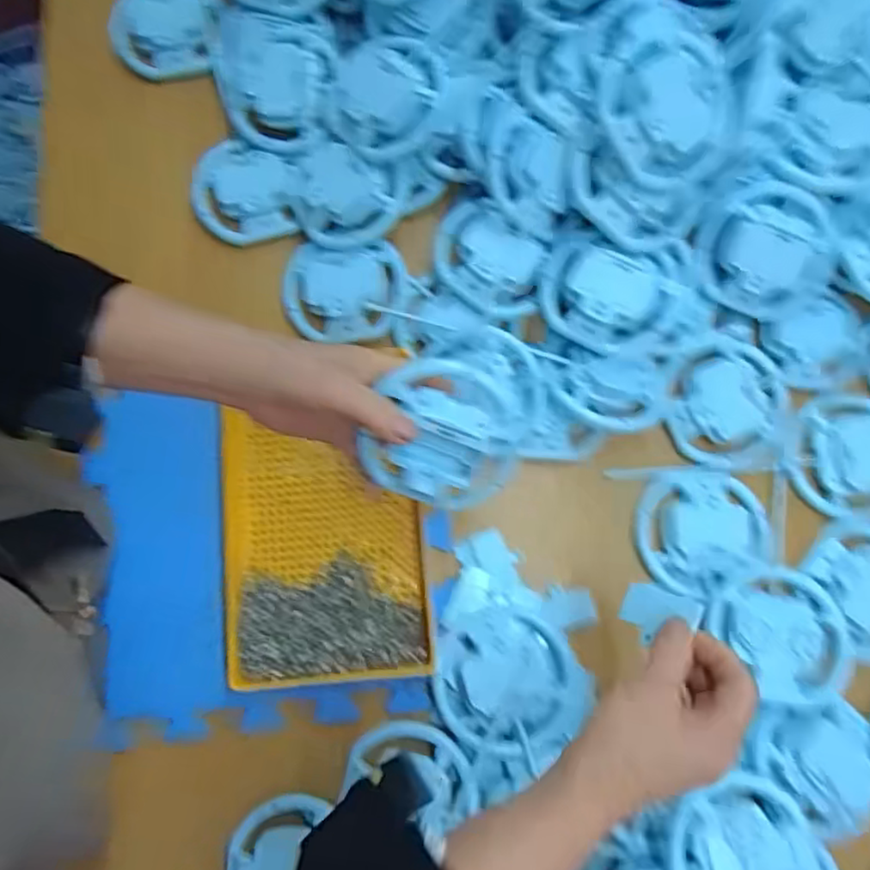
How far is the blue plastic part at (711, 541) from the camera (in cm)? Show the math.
Opposite edges: (634, 533), (771, 533)
Physical span ≈ 10.9 cm
Span in pixels = 771 - 634 = 137 px
Focal length ≈ 670 px
Distance from the camera = focal length · physical span / span in pixels = 670 · 10.9 / 137 = 53.3 cm
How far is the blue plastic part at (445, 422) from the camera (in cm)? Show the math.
Opposite edges: (356, 437), (519, 436)
Physical span ≈ 10.5 cm
Span in pixels = √((519 - 356)² + (437 - 436)²) = 163 px
Distance from the camera = focal length · physical span / span in pixels = 670 · 10.5 / 163 = 43.2 cm
